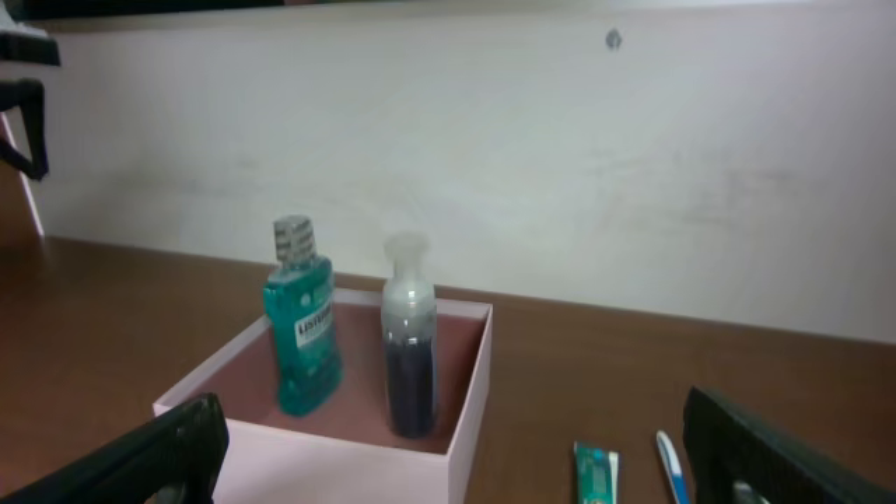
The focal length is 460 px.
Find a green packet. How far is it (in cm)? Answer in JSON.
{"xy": [595, 461], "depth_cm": 35.0}
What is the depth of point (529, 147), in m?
0.593
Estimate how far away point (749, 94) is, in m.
0.504
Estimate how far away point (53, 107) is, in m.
0.813
